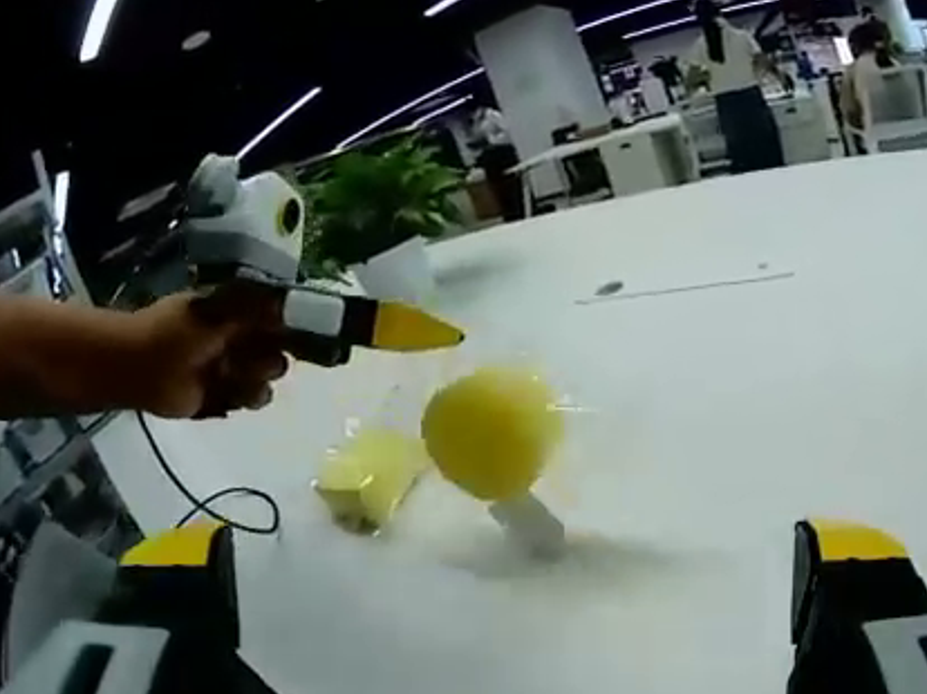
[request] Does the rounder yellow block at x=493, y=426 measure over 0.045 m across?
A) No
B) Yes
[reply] B)
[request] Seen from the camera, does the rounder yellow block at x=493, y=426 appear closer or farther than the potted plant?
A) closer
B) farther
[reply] A)
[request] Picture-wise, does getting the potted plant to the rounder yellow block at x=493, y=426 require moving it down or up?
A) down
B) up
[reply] A)
